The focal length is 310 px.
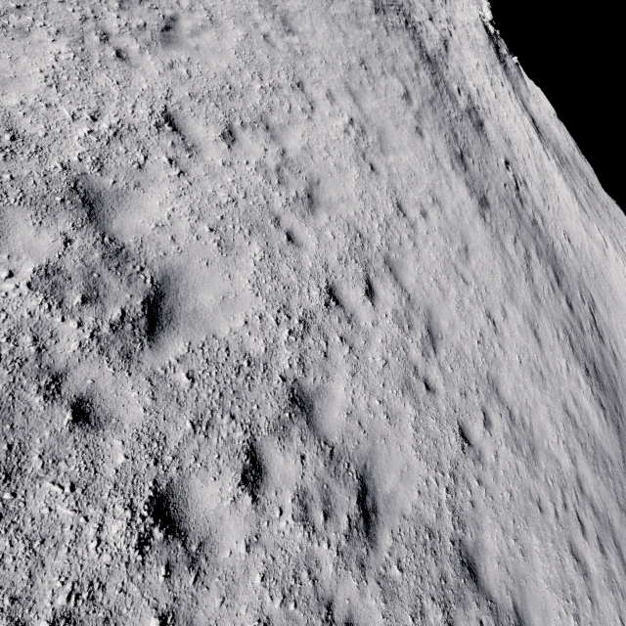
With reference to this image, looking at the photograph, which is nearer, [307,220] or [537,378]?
[307,220]

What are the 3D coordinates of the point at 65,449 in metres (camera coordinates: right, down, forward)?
(-2.42, 1.33, 3.05)

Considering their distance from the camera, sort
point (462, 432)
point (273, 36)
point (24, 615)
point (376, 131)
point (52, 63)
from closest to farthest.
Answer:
point (24, 615) < point (52, 63) < point (462, 432) < point (273, 36) < point (376, 131)

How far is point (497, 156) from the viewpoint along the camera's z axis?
15.7 meters

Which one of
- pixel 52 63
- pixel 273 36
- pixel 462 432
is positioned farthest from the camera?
pixel 273 36

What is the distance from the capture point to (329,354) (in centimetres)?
540

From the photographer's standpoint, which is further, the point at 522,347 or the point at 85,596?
the point at 522,347

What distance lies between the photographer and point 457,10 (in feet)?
82.1

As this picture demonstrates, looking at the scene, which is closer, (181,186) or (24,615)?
(24,615)

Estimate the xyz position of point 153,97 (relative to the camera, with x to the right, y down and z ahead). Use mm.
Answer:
(-2734, -3688, 5352)

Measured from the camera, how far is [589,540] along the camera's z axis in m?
7.88

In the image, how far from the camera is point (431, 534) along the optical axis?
5172 millimetres

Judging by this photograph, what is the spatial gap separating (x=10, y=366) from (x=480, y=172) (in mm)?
15812

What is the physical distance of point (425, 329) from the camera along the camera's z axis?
23.9 ft

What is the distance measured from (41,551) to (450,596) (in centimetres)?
552

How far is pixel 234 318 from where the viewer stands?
467cm

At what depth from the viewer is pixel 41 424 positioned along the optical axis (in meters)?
3.03

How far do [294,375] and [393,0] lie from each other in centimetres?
1954

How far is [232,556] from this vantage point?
3.47m

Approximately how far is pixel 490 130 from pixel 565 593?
19164 mm

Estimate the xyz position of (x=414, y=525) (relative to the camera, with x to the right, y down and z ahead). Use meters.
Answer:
(1.63, 3.42, 5.04)

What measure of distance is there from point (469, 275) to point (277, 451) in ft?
26.3

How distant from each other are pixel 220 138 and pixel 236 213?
1664 millimetres
